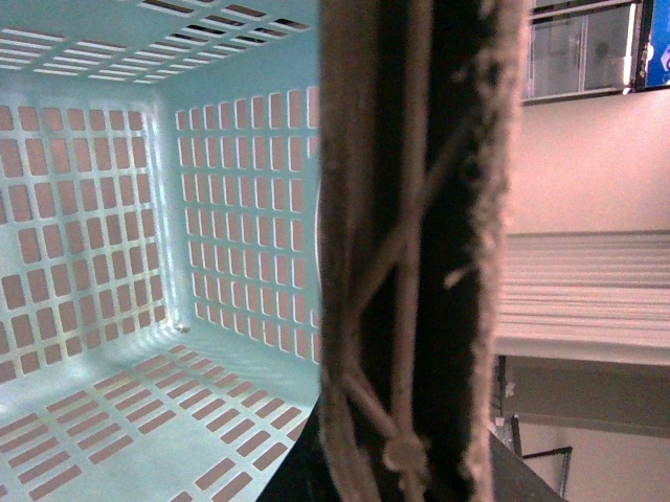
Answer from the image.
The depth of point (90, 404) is 287 mm.
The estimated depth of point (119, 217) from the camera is 315 mm.
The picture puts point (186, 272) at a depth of 354 mm.
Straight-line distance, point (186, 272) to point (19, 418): 149 mm.
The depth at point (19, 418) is 276 mm.
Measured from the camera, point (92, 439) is 262 mm away.
